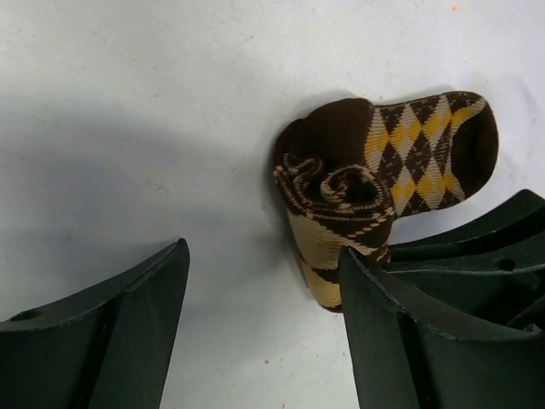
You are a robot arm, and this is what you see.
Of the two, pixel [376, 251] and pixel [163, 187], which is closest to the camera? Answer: pixel [163, 187]
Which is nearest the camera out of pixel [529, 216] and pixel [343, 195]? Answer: pixel [343, 195]
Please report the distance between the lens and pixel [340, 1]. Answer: approx. 18cm
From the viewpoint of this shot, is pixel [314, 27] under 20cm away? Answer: yep
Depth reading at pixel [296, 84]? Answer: approx. 17cm
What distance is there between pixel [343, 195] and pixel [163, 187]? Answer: approx. 8cm
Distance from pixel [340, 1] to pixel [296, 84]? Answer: approx. 5cm
